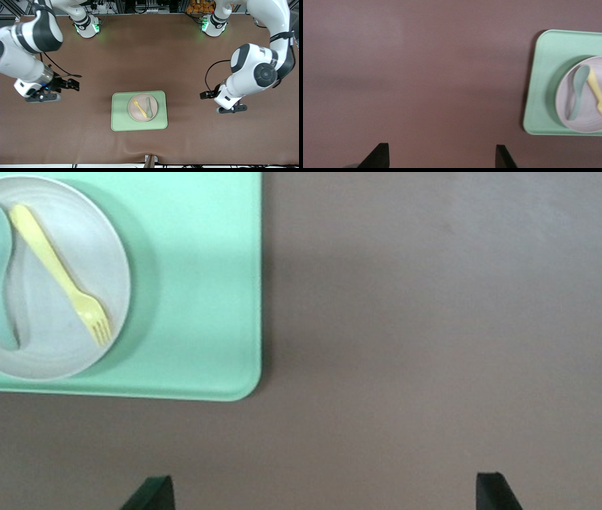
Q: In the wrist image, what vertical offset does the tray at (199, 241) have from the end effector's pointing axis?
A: up: 73 mm
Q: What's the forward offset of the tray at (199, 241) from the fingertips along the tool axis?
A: 338 mm
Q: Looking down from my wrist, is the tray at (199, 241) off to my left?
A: yes
